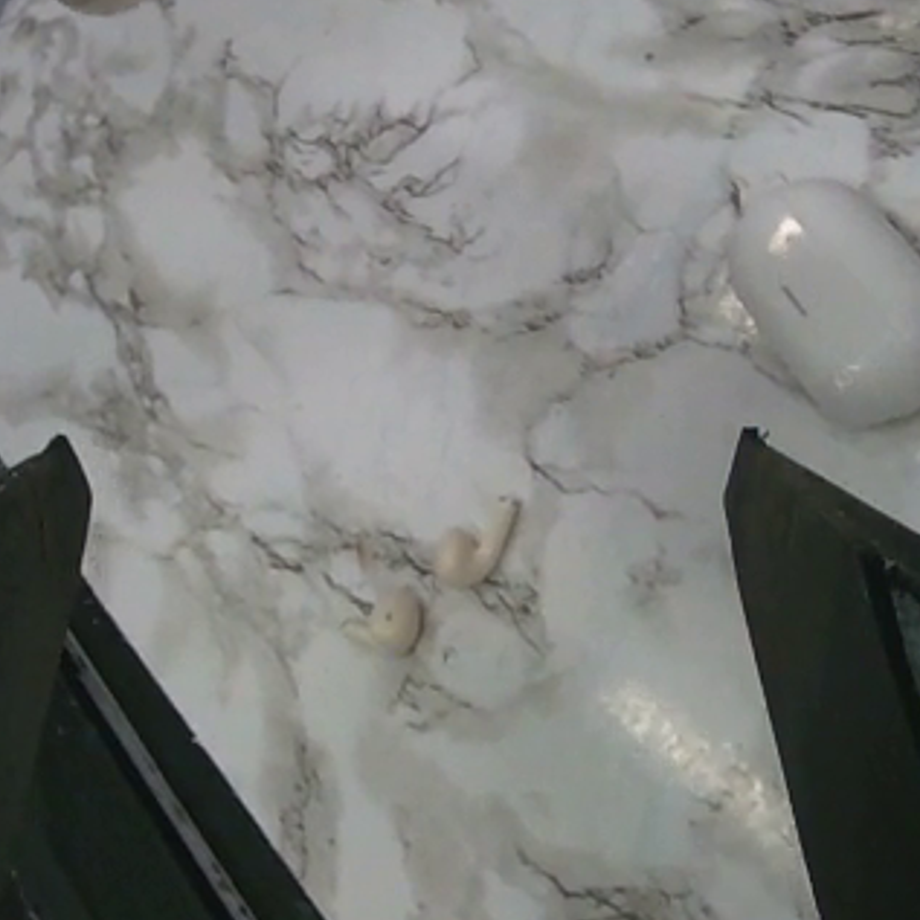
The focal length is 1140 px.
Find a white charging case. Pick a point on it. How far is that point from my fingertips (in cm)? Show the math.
Where the fingertips would meet: at (402, 482), depth ≈ 14.9 cm
White charging case: at (843, 297), depth ≈ 26.5 cm
Forward = object depth - fingertip depth = 26.5 - 14.9 = 11.6 cm
Right of the fingertips ≈ 9.8 cm
Down from the fingertips ≈ -2.7 cm
Straight-line distance = √(forward² + right² + down²) = √(11.6² + 9.8² + (-2.7)²) = 15.4 cm
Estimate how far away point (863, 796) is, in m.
0.103
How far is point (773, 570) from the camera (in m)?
0.130
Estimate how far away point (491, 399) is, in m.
0.355
